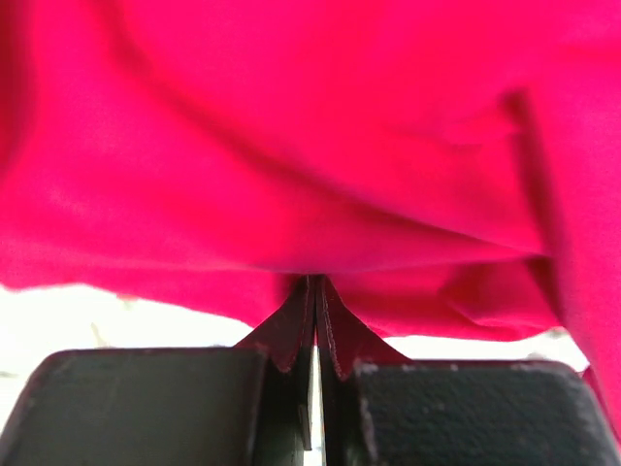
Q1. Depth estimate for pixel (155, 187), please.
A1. 122 millimetres

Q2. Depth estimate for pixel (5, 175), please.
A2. 121 millimetres

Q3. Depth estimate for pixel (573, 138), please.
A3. 103 millimetres

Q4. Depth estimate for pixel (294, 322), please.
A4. 96 millimetres

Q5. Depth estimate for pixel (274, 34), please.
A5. 96 millimetres

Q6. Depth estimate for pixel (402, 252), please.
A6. 130 millimetres

